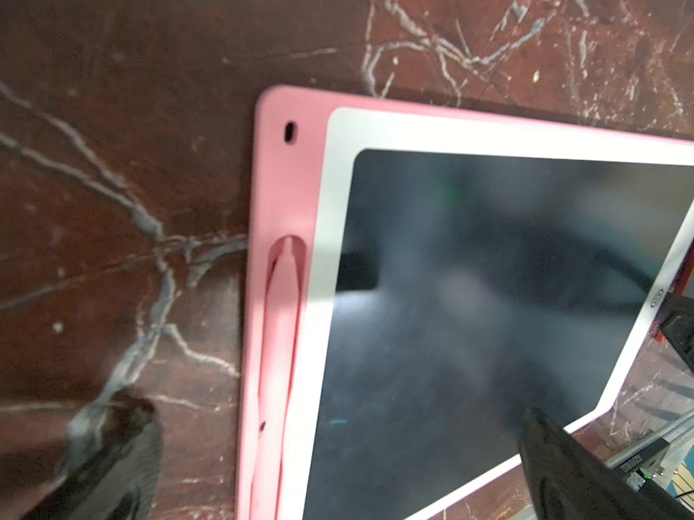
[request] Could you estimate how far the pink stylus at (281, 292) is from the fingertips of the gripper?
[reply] 3.6 centimetres.
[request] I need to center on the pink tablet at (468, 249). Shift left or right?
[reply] Going by the photo, right.
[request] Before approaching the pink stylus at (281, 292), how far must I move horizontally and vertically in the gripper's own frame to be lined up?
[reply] Move 1.5 centimetres left and 3.0 centimetres up.
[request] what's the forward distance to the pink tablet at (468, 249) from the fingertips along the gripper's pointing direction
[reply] Around 4.5 centimetres forward.
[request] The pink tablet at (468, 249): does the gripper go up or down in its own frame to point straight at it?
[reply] Move the gripper up.
